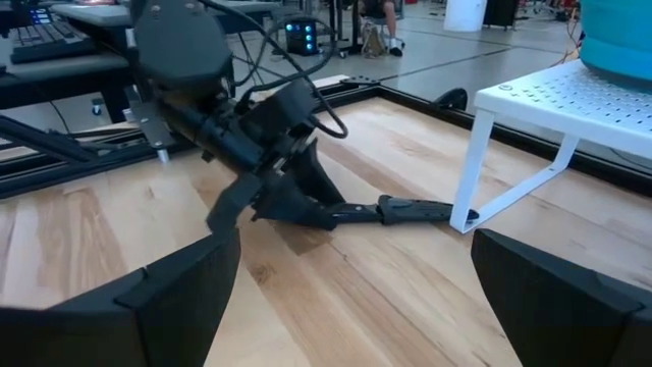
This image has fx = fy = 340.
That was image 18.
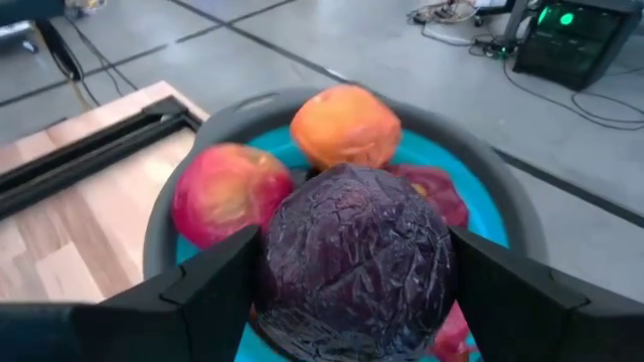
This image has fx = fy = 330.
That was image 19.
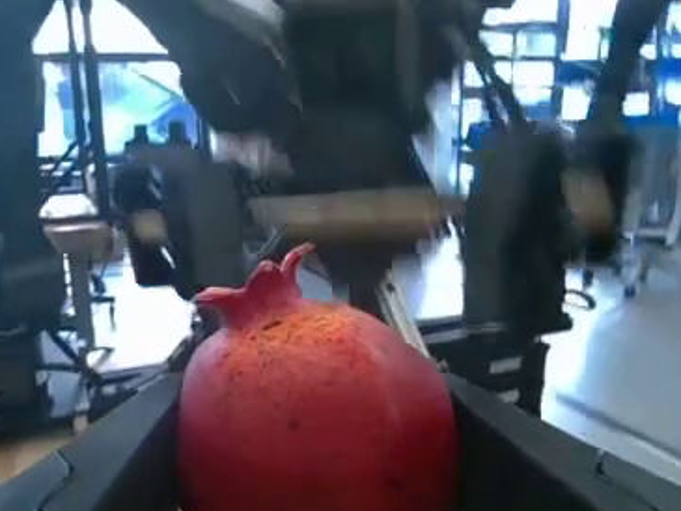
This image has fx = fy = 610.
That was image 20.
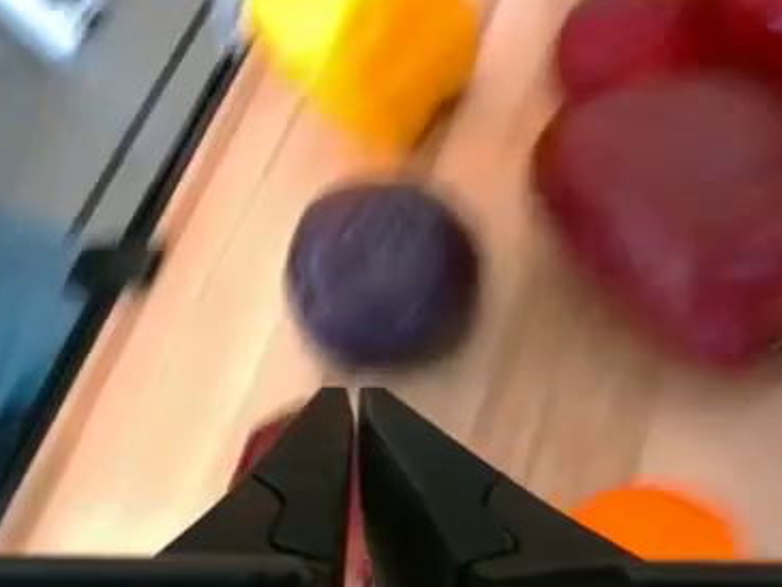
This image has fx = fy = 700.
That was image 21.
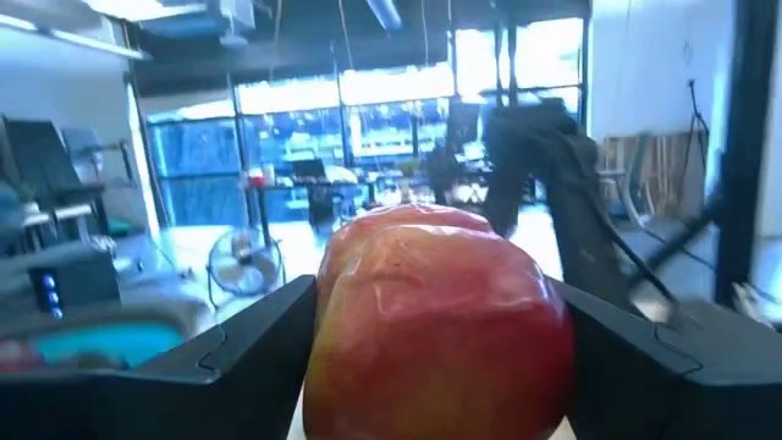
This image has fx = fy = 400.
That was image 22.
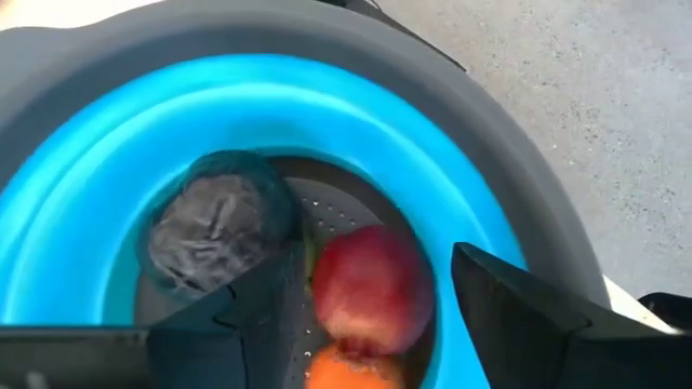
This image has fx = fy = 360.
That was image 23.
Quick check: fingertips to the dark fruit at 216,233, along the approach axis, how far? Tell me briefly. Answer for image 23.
Looks like 0.01 m.
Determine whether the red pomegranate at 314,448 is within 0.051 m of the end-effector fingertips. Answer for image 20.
yes
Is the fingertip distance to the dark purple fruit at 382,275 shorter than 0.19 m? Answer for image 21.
yes
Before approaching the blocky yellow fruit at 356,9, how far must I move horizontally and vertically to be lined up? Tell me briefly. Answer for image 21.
Approximately 0.01 m to the right and 0.06 m up.
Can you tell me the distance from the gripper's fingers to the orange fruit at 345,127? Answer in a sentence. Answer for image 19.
I'd put it at 0.08 m.
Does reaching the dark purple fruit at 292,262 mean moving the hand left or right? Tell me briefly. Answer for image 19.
Left.
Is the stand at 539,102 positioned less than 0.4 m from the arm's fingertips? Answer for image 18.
yes
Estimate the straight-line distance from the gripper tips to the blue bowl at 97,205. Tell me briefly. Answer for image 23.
About 0.11 m straight-line.
